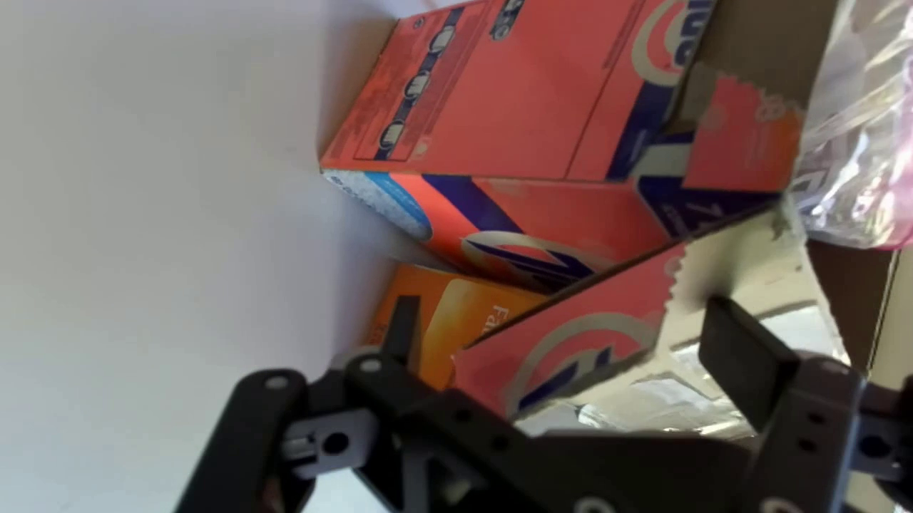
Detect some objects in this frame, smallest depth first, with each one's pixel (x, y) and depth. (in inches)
1. orange box: [546, 144], 6.8 in
2. orange box: [456, 311], 10.5 in

